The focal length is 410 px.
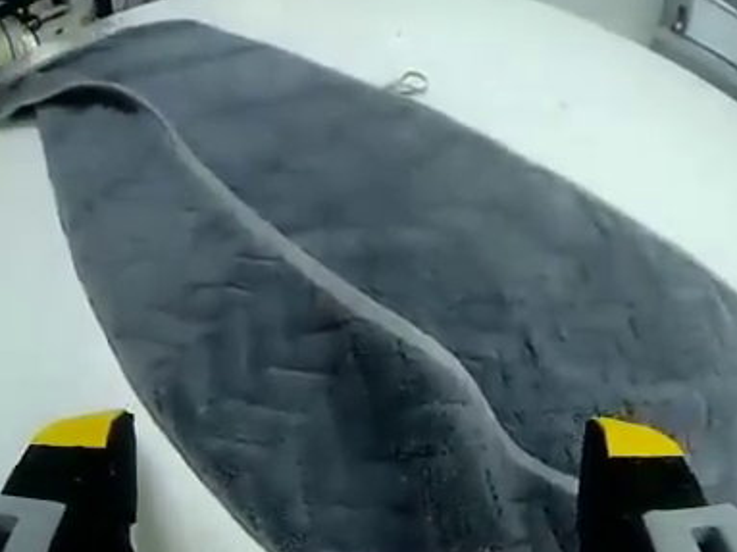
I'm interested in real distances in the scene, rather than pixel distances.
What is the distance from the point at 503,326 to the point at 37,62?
63.7 centimetres

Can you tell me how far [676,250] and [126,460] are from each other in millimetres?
283

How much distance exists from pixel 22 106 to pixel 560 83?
0.566m

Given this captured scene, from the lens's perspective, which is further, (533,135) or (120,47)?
(120,47)

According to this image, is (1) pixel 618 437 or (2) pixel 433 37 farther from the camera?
(2) pixel 433 37

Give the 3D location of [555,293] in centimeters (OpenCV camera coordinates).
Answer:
(8.4, 0.9, 17.1)

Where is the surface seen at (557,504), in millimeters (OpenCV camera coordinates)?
(64, 79, 112)

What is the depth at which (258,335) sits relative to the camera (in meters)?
0.146

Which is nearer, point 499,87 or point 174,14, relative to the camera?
point 499,87

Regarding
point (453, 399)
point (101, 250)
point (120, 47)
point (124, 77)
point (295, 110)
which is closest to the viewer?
point (453, 399)

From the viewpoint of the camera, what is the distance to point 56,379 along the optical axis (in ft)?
0.421

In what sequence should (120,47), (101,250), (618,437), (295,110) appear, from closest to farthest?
1. (618,437)
2. (101,250)
3. (295,110)
4. (120,47)

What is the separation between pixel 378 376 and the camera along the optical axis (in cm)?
13.4

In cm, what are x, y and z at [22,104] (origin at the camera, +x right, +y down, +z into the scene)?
(-33.8, -15.9, 26.3)

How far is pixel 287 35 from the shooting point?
14.97 inches

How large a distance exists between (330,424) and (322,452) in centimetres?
1.0

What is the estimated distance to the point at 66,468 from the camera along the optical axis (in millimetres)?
68

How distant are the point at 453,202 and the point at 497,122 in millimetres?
118

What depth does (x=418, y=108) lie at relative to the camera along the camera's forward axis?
0.272 meters

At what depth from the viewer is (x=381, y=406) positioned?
5.06 inches

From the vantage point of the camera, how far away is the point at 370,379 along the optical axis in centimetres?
13.4

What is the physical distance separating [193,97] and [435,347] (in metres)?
0.256

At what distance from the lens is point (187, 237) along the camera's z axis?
0.570ft
